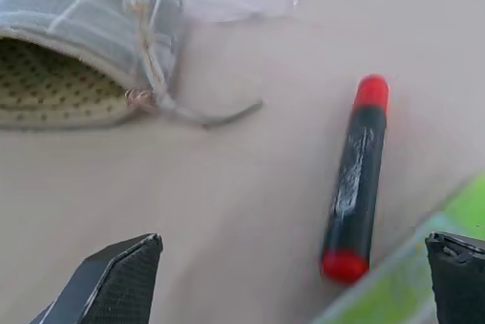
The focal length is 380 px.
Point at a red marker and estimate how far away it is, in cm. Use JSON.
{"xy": [346, 253], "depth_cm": 13.7}
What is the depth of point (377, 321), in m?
0.13
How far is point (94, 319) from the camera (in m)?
0.06
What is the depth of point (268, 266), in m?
0.15
